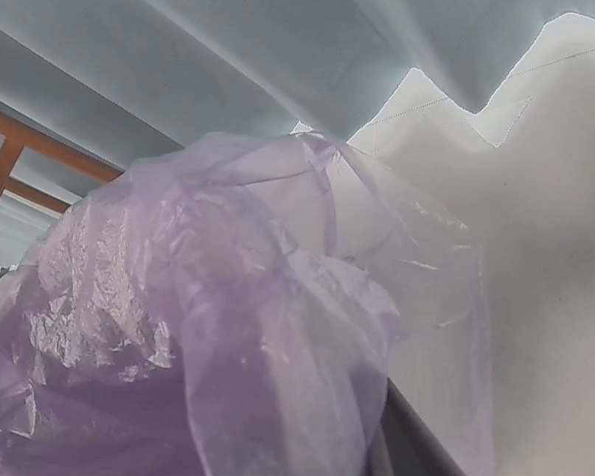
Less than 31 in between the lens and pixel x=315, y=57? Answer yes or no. Yes
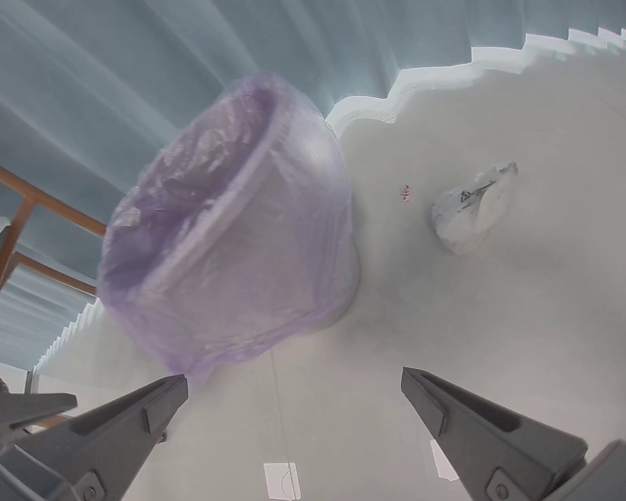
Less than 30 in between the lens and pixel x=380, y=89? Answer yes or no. Yes
